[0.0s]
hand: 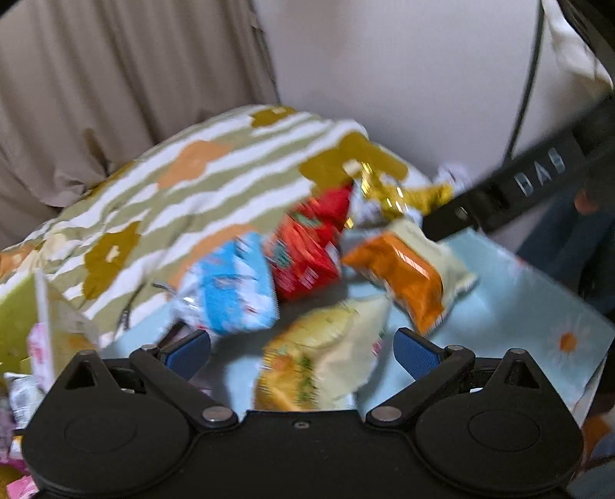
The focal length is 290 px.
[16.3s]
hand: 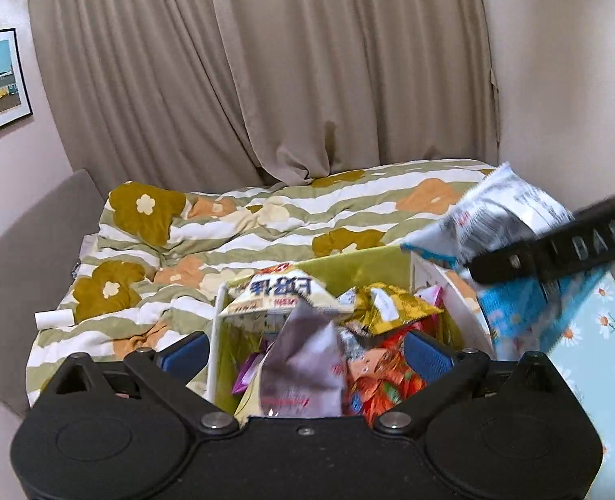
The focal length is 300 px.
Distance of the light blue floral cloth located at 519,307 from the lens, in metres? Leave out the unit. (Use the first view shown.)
0.212
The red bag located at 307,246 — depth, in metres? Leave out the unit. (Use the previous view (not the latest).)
0.227
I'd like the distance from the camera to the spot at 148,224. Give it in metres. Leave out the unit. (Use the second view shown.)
0.981
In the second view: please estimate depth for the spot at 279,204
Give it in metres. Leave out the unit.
1.093
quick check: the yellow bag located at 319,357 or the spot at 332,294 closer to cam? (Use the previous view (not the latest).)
yellow bag located at 319,357
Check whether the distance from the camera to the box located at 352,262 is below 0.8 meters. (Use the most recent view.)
yes
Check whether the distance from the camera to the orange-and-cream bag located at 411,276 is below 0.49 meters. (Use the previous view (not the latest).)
yes
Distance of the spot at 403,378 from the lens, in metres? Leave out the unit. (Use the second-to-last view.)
0.217
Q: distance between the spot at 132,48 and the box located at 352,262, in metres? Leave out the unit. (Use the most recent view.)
1.347
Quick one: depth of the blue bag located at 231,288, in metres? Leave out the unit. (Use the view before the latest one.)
0.207
